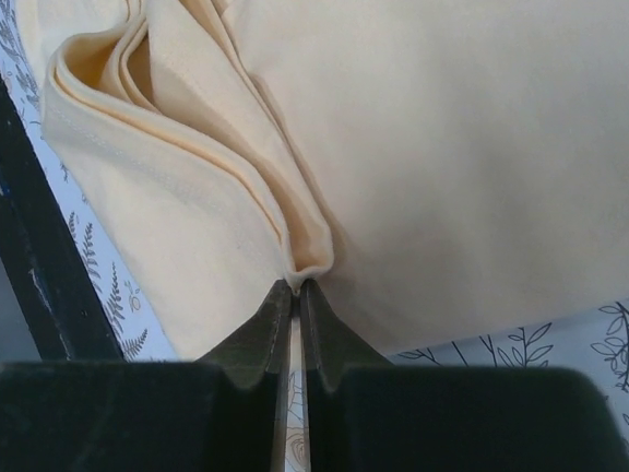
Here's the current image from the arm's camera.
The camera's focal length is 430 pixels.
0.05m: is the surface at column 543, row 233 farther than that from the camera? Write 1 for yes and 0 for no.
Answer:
1
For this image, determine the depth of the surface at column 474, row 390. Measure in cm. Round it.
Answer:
Roughly 3cm
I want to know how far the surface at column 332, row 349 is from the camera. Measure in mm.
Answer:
Roughly 86mm
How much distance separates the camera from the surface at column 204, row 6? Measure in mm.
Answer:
Roughly 149mm
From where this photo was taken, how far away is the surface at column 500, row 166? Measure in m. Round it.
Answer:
Roughly 0.12m
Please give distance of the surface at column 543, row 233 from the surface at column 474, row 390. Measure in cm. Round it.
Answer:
Roughly 10cm
